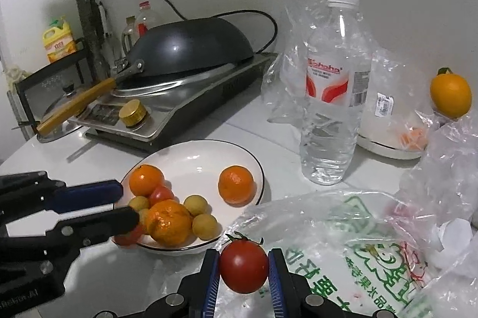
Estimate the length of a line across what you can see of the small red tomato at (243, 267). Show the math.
Actual size ≈ 2.8 cm
Endpoints: (243, 238), (243, 293)
Size in the image = 293 − 238 = 55 px
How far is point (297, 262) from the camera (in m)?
0.214
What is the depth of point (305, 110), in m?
0.247
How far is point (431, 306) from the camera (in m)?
0.151
